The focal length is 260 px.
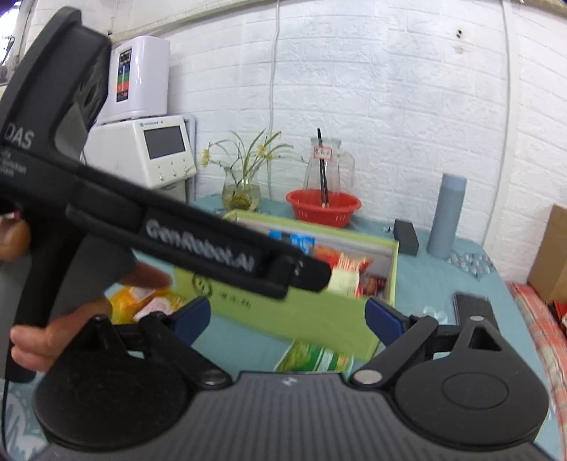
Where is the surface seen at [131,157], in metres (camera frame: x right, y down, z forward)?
(-0.492, -0.237, 0.673)

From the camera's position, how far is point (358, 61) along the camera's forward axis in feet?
1.906

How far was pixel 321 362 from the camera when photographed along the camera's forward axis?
251mm

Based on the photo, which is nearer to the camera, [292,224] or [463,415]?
[463,415]

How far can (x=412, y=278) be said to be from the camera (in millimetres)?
449

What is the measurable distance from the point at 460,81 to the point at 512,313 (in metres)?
0.564

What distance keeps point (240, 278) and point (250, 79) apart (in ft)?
2.629

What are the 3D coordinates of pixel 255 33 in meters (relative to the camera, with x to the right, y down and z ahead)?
(-0.116, -0.624, 0.641)

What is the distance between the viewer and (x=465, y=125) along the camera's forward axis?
537 mm

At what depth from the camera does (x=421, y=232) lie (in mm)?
660

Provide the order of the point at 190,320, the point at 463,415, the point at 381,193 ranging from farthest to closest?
the point at 381,193 > the point at 190,320 > the point at 463,415

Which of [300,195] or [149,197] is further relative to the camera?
[300,195]

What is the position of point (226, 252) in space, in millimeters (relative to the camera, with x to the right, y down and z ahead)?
(-21, 6, 83)

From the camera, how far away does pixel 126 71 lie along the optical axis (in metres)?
0.598

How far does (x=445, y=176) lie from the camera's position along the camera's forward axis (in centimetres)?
48.6

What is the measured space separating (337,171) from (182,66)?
2.314 ft

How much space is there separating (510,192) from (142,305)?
2.827 feet

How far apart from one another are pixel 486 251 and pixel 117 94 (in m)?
1.253

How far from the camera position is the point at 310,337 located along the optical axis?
284 mm

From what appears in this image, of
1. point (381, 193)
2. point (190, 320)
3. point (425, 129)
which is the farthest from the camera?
point (381, 193)

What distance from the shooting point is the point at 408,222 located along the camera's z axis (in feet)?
2.095

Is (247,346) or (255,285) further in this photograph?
(247,346)

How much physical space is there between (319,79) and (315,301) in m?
0.625
